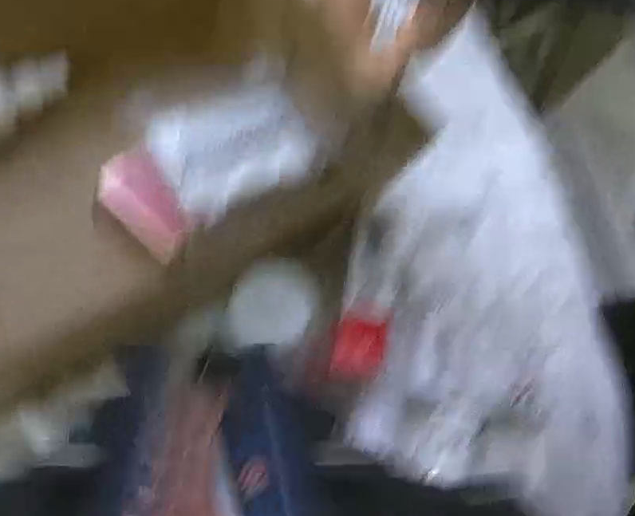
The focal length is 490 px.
how far away is pixel x=333, y=298 from the camera in this shot
I need it in metres.
Answer:
0.239 metres
how far away is pixel x=575, y=194 from the camera in this shot
I need it in metres.
Answer:
0.738 metres
how far away is pixel x=342, y=203 from the camera in this shot
I need it in metres.
Answer:
0.205 metres
how far away is pixel x=364, y=514 from the camera in this shot
I need it in metres.
Answer:
0.073 metres
